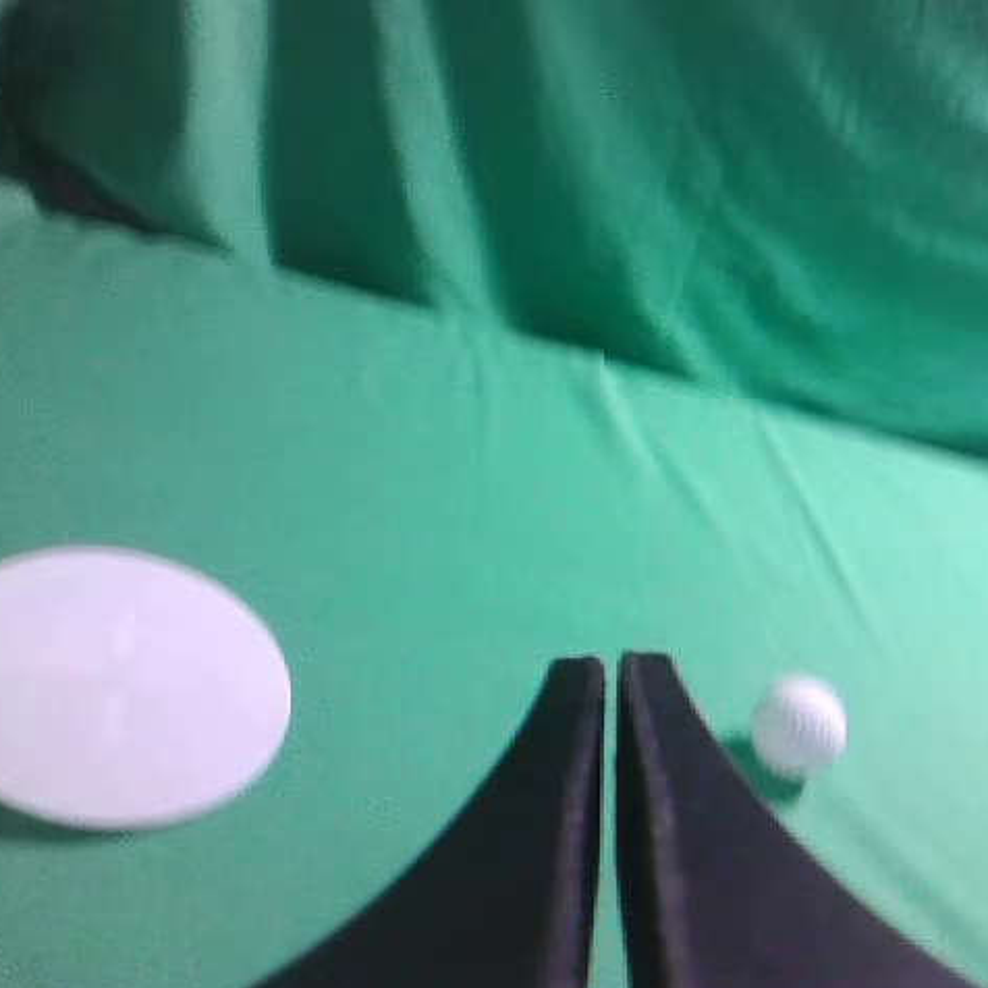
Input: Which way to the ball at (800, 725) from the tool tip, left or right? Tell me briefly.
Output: The ball at (800, 725)? right.
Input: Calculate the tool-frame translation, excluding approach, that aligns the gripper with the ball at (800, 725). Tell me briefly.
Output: Shift 3.1 inches right and 7.2 inches down.
